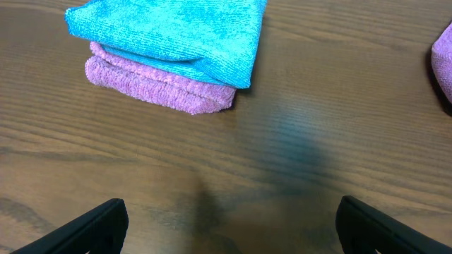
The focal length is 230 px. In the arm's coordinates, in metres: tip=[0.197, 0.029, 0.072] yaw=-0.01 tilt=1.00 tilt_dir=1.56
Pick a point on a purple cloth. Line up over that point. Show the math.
Purple cloth: pixel (154, 85)
Going straight down, the gripper lands at: (225, 232)
Error right in the picture ~ -0.068 m
Error up in the picture ~ 0.123 m
Picture right, in the arm's axes = (cos(yaw), sin(yaw)) = (cos(-0.01), sin(-0.01)) = (1.000, -0.010)
Picture up, in the arm's axes = (-sin(yaw), cos(yaw)) = (0.010, 1.000)
Move = error right * picture right + error up * picture up = -0.068 * (1.000, -0.010) + 0.123 * (0.010, 1.000) = (-0.067, 0.124) m
Target = tip + move = (0.197, 0.029) + (-0.067, 0.124) = (0.130, 0.153) m
Distance to move = sqrt((-0.067)**2 + 0.124**2) = 0.141 m
Lined up before moving (within 0.02 m)? 0.141 >= 0.02, so no
